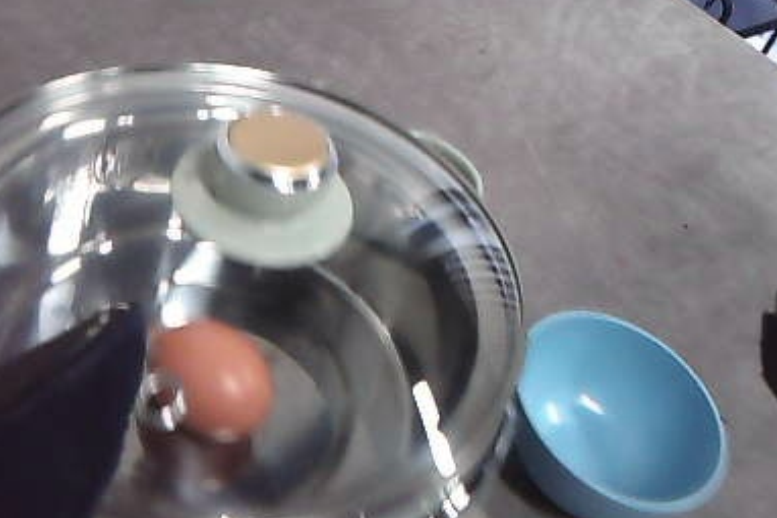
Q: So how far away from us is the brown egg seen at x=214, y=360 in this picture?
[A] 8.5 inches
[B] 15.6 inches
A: [B]
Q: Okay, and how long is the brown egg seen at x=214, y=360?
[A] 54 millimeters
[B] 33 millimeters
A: [A]
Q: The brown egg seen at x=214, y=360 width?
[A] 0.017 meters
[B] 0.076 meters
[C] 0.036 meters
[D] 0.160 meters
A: [C]
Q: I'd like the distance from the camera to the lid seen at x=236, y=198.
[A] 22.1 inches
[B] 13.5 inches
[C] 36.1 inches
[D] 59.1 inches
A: [B]
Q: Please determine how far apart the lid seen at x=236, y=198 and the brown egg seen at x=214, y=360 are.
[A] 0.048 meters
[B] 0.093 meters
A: [B]
